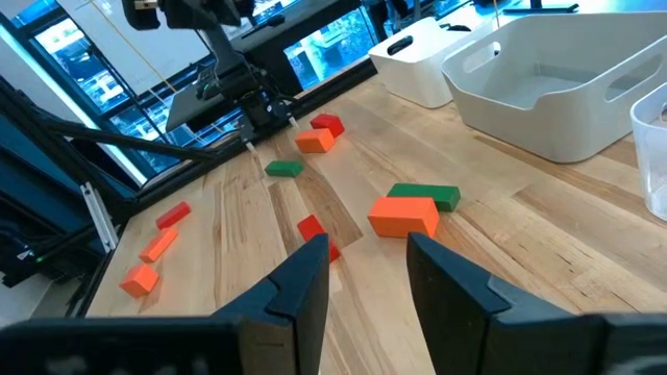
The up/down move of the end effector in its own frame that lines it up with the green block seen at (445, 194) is 68mm down.
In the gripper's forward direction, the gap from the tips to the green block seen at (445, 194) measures 220mm.
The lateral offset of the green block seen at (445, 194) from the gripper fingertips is 97mm right.
